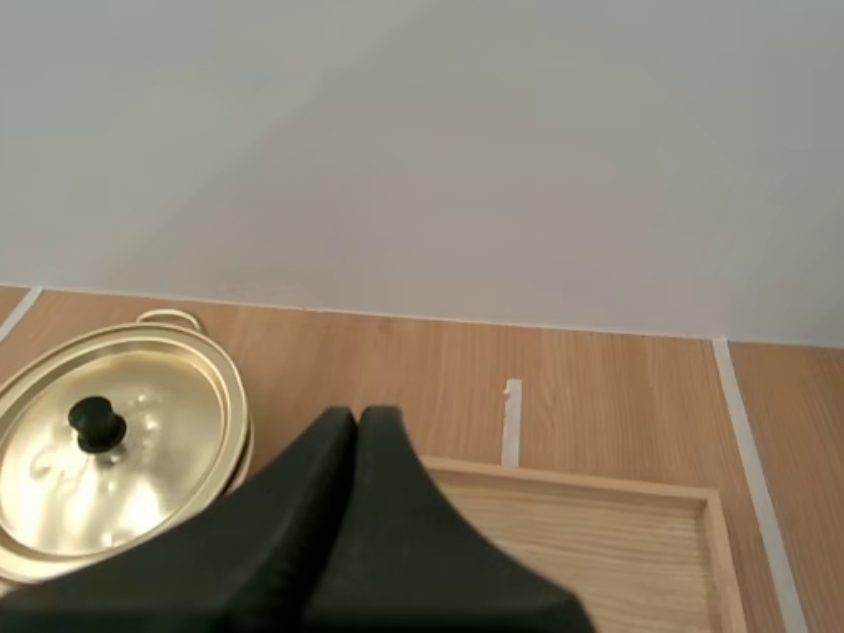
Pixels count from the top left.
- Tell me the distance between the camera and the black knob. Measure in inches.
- The depth is 14 inches.
